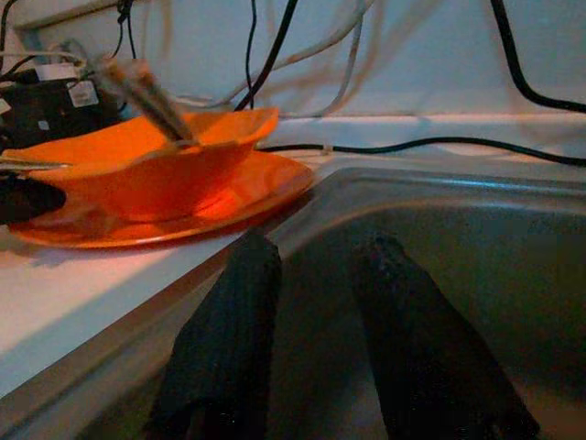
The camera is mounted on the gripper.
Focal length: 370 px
**Find the depth of pixel column 354, row 266.**
10.0 cm

**Find the depth of pixel column 457, row 29.**
31.5 cm

**Find the depth of pixel column 220, row 300.**
7.2 cm

**Find the depth of pixel column 64, row 44.**
61.7 cm

**Find the depth of pixel column 37, row 229.**
24.9 cm

**Find the depth of pixel column 252, row 337.**
6.6 cm

**What depth would a depth sensor at the camera report for pixel column 428, row 397?**
6.1 cm

**How much distance lies between pixel column 252, row 337 and pixel column 64, row 44, point to point?**
73.2 cm

